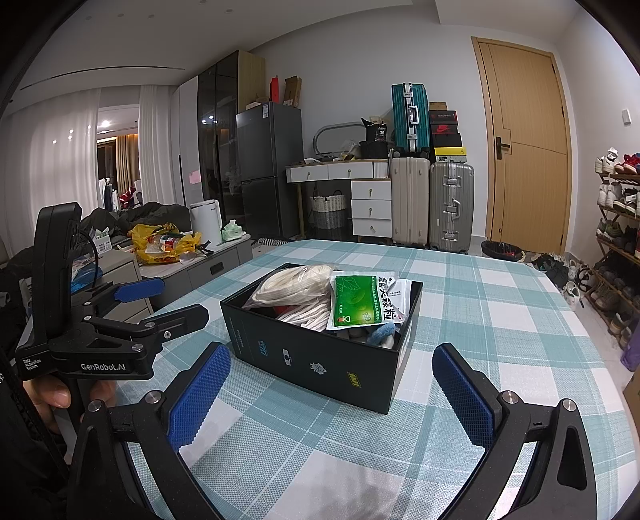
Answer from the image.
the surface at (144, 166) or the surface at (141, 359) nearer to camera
the surface at (141, 359)
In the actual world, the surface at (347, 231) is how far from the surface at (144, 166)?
3.04 m
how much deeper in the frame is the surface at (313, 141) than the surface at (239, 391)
2.04 m
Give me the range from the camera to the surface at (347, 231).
2.23 m
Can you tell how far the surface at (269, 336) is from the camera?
0.21 m
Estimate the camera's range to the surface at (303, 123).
2.27 m
